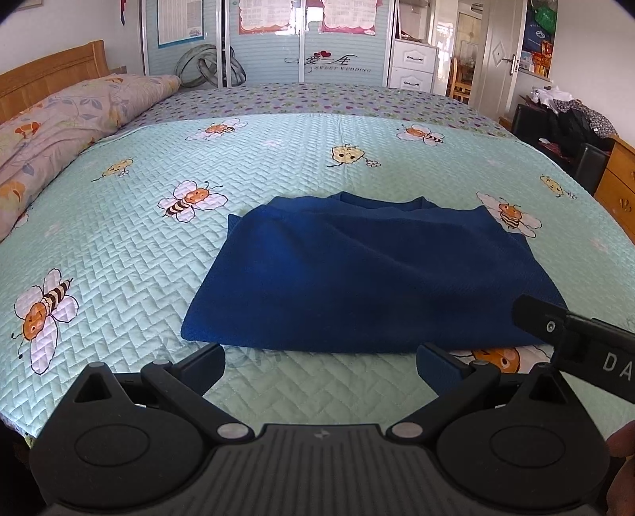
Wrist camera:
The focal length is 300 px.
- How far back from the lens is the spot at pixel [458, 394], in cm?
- The spot at pixel [458, 394] sits about 7.5 centimetres away.
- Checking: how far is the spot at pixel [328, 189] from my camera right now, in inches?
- Approximately 19.1 inches.
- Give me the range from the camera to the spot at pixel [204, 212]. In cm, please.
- 43.2 centimetres from the camera.
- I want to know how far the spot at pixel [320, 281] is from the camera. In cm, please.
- It's about 31.9 centimetres away.
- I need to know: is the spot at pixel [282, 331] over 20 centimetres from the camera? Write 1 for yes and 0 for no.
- 1
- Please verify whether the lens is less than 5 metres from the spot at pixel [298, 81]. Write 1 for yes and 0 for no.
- 1
